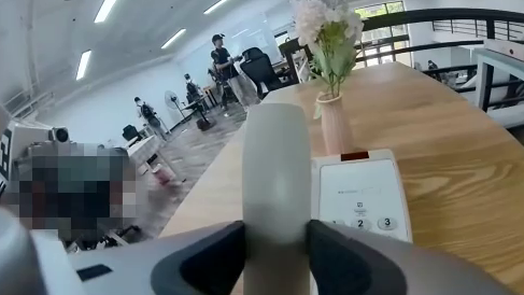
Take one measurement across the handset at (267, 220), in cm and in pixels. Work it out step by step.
Actual span ≈ 4.1 cm
Opposite edges: (243, 220), (309, 220)
Span in the image = 309 - 243 = 66 px
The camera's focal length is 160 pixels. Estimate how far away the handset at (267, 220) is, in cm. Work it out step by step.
Distance = focal length · actual span / span in the image = 160 · 4.1 / 66 = 9.9 cm
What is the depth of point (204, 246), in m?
0.06
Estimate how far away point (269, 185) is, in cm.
9.5
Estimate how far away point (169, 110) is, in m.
5.02
